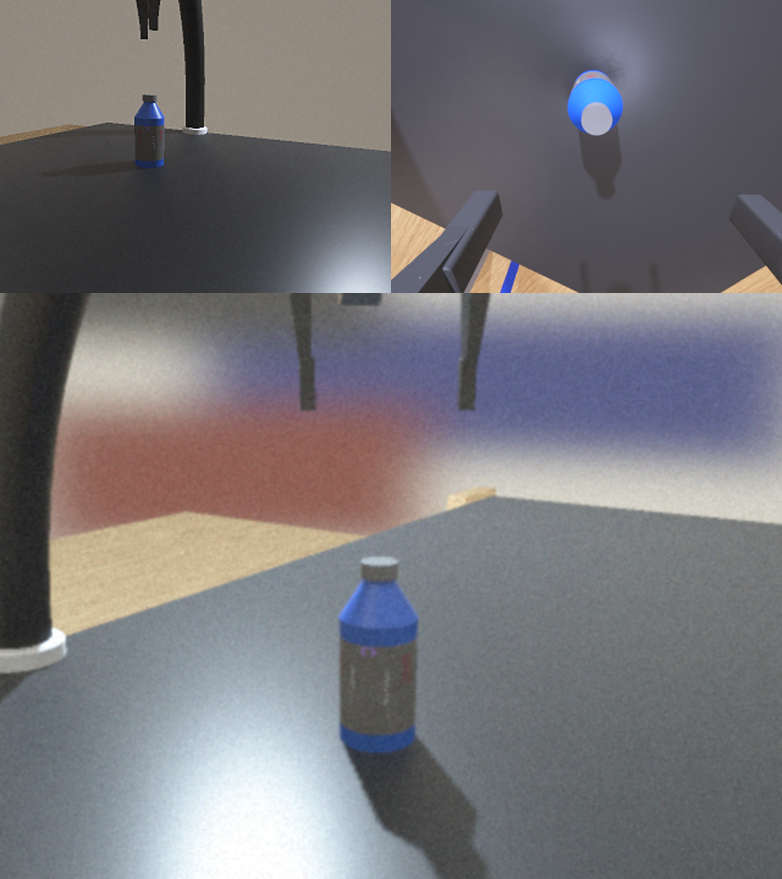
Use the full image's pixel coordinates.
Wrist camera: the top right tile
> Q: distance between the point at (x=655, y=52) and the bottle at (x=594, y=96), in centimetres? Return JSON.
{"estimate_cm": 16.3}
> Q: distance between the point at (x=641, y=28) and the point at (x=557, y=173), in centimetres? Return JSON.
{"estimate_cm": 27.6}
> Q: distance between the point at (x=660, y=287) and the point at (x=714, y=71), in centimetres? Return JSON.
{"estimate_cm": 52.3}
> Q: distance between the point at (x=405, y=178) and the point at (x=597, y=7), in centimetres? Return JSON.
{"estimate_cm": 45.6}
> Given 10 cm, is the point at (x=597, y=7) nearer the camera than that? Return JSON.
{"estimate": false}
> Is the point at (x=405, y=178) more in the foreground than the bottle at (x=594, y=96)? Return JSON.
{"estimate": false}
